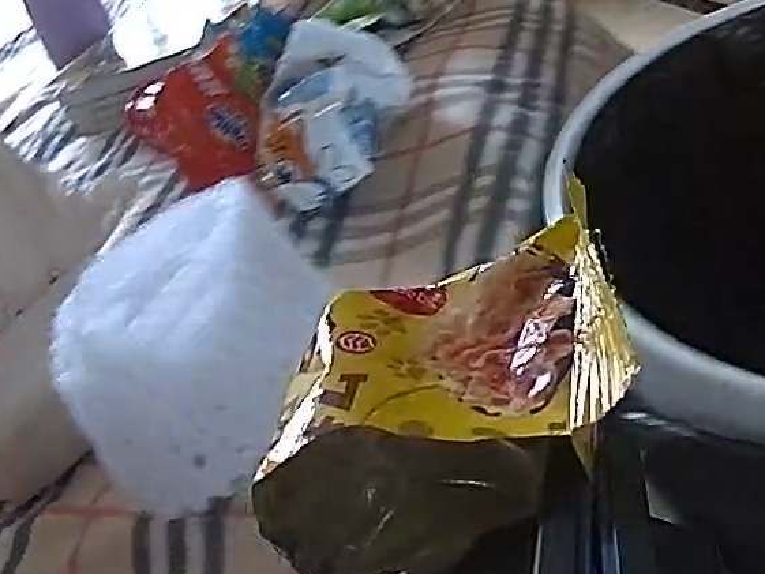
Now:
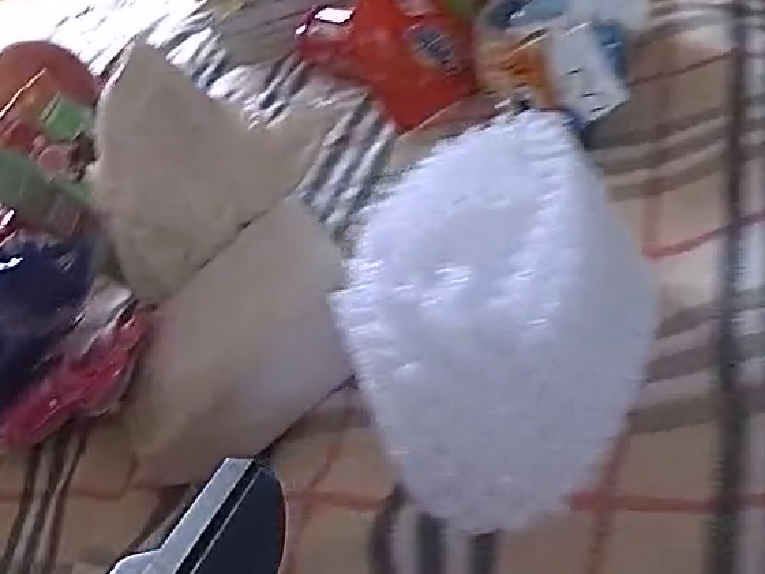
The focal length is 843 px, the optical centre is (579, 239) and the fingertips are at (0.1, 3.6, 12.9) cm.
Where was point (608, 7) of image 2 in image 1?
[367, 88]
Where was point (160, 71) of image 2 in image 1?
out of view
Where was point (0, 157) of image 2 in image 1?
out of view
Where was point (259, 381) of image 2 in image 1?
[54, 414]
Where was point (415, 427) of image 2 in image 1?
[105, 440]
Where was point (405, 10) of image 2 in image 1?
[204, 90]
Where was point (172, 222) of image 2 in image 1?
out of view
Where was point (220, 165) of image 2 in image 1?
[36, 228]
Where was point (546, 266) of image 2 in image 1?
[193, 308]
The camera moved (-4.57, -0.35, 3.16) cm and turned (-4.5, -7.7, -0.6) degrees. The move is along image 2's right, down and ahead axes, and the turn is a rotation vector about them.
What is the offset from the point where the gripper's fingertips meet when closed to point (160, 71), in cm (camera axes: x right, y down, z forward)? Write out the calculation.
Same point in image 1: out of view, so can't triangulate
Depth by eye ≈ 23.9 cm
Right of the camera ≈ -13.3 cm
Down from the camera ≈ -5.3 cm
From the fingertips = (right, down, depth) - fingertips = (-13.3, -5.3, 23.9) - (0.1, 3.6, 12.9) = (-13.4, -8.9, 11.0) cm
Would the fingertips close on that exact spot? no
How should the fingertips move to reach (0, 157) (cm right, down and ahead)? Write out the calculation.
Same point in image 1: out of view, so can't triangulate
Depth by eye ≈ 25.9 cm
Right of the camera ≈ -21.6 cm
Down from the camera ≈ -3.1 cm
From the fingertips = (right, down, depth) - fingertips = (-21.6, -3.1, 25.9) - (0.1, 3.6, 12.9) = (-21.7, -6.7, 13.0) cm
Would the fingertips close on that exact spot? no
